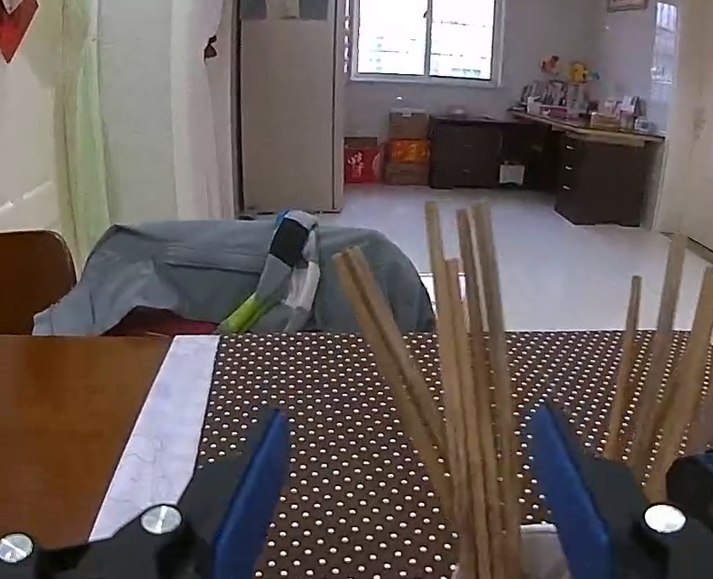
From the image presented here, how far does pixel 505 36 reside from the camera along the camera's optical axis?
14.333 ft

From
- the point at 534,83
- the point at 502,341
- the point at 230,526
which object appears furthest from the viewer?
the point at 534,83

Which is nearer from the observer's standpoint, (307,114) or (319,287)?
(319,287)

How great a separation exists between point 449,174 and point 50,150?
11.212ft

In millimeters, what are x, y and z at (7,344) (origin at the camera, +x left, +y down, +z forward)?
(431, 66, 539)

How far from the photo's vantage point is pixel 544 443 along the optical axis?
0.350 ft

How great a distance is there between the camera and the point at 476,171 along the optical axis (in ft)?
14.561

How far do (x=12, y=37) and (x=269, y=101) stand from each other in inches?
85.40

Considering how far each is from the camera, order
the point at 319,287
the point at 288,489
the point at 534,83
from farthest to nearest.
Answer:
the point at 534,83 → the point at 319,287 → the point at 288,489

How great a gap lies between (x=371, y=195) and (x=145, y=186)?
239.4cm

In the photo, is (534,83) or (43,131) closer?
(43,131)

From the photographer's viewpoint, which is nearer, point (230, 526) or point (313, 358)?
point (230, 526)

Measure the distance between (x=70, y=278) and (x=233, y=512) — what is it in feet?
2.413

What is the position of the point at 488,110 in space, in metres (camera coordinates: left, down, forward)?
(-1.214, -1.687, 4.626)

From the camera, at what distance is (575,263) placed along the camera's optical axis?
2853 millimetres

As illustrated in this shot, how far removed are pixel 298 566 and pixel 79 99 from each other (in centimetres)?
198.4

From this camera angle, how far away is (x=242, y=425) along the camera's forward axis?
430mm

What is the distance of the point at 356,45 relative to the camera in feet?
14.434

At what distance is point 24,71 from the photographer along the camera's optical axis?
1.408 metres

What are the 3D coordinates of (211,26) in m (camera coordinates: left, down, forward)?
(0.742, -1.288, 2.305)

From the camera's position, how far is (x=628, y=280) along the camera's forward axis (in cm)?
261.1

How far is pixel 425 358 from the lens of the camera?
1.748 ft

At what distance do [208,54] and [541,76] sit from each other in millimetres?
3431
